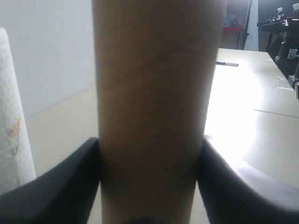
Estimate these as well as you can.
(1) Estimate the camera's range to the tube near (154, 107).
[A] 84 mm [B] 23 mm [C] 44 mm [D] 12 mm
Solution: [A] 84 mm
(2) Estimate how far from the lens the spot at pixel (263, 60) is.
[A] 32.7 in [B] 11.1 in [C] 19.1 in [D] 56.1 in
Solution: [D] 56.1 in
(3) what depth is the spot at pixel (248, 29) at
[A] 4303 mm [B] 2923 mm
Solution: [B] 2923 mm
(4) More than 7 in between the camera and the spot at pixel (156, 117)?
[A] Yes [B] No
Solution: [B] No
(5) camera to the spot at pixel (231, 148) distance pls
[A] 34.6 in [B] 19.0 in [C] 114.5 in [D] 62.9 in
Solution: [B] 19.0 in
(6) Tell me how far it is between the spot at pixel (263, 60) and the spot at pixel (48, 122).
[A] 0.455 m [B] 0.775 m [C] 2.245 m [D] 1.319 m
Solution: [D] 1.319 m
